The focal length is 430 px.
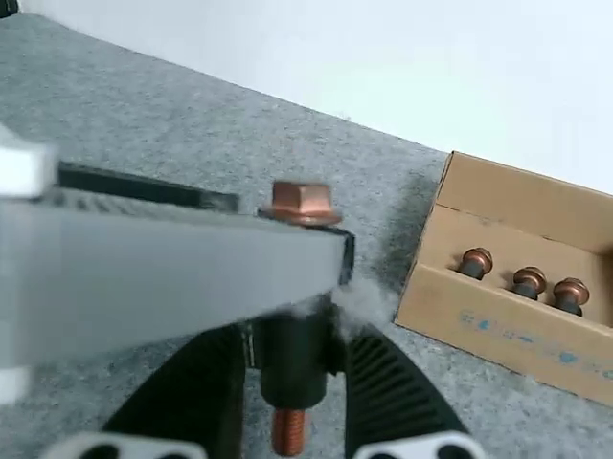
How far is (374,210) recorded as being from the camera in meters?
0.355

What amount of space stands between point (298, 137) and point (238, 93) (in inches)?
4.64

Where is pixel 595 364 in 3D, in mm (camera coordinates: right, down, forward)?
(144, 70, 223)

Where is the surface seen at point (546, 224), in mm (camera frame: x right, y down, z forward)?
(182, -5, 345)

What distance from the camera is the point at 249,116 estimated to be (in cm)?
46.1

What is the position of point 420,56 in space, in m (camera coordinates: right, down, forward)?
(0.100, -0.167, 0.418)

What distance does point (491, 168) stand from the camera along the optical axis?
337 mm

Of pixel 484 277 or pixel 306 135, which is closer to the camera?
pixel 484 277

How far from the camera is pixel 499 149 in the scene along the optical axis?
16.93 inches

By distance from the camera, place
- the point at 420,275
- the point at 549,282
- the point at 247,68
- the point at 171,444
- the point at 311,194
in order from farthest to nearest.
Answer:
the point at 247,68
the point at 549,282
the point at 420,275
the point at 311,194
the point at 171,444

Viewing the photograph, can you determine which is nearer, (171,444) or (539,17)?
(171,444)

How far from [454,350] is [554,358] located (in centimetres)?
5.1

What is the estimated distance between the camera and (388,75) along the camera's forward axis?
17.32 inches

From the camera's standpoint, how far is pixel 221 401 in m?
0.087

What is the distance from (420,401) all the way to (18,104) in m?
0.482

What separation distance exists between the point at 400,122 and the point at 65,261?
0.443 meters

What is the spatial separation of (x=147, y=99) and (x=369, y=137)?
0.781 feet

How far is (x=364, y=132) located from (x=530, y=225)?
0.194 m

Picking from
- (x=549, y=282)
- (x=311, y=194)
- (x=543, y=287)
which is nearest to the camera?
(x=311, y=194)

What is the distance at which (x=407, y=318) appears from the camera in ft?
0.840

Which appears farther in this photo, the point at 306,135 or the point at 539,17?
the point at 306,135

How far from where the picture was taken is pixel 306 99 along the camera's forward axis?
0.494m

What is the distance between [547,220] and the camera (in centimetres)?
34.3
